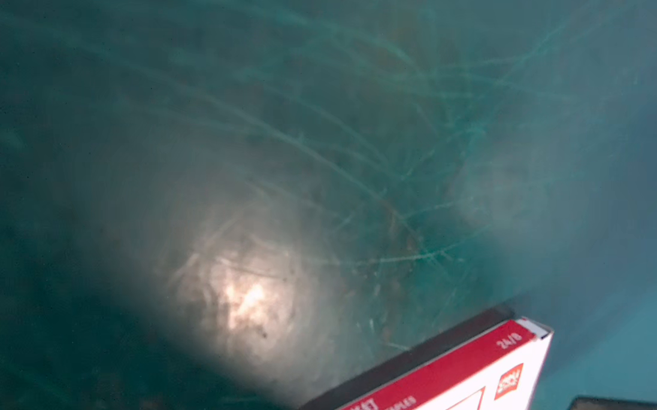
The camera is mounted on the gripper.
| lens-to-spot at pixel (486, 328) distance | 10.6 centimeters. |
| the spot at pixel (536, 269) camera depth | 11.1 centimeters. |
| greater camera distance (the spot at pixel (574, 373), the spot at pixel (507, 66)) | The spot at pixel (574, 373). |
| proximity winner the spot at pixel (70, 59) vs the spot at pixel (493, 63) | The spot at pixel (70, 59). |
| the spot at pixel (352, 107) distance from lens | 6.5 centimeters. |
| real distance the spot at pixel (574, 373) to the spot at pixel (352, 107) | 15.7 centimeters. |
